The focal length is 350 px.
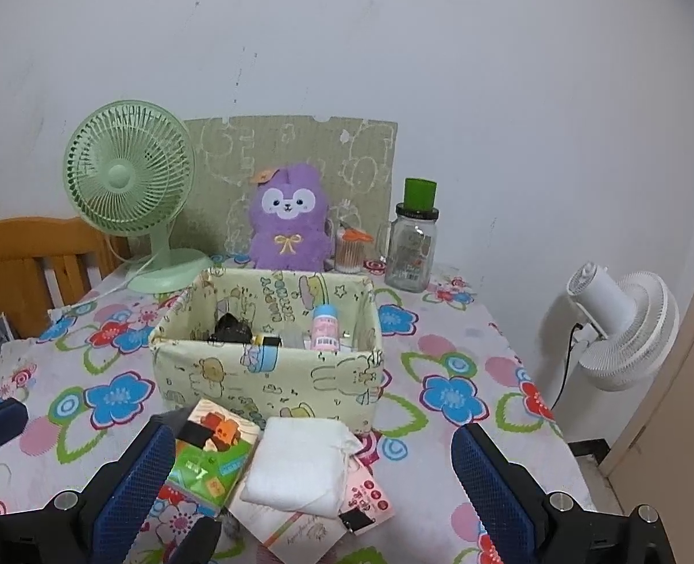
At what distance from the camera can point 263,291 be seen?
40.0 centimetres

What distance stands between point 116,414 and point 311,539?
23.9 cm

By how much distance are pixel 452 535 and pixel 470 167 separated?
634 mm

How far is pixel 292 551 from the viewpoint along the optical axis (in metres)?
0.192

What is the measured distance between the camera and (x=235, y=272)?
39.3 cm

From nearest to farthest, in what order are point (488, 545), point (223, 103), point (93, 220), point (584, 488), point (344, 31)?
point (488, 545), point (584, 488), point (93, 220), point (344, 31), point (223, 103)

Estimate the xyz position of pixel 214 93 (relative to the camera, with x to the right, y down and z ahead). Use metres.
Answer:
(-0.241, -0.371, 0.577)

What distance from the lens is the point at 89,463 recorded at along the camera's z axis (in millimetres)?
229

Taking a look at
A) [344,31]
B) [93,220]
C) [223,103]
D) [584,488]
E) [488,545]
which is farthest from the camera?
[223,103]

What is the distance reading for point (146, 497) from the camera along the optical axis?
7.3 cm

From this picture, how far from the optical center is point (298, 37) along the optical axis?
541mm

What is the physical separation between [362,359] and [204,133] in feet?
1.866

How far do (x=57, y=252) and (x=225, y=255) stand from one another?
0.439m

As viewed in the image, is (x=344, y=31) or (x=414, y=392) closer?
(x=414, y=392)

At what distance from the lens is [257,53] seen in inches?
21.63

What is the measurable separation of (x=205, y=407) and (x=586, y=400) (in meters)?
1.215

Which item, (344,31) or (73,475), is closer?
(73,475)

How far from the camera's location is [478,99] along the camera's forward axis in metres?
0.599

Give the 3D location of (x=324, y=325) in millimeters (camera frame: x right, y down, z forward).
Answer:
(-23, 47, 374)

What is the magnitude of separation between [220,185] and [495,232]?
1.880 ft

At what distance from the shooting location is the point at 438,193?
67.8 centimetres

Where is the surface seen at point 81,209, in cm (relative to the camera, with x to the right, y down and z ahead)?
(-40.8, -12.9, 43.4)

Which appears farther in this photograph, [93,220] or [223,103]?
[223,103]
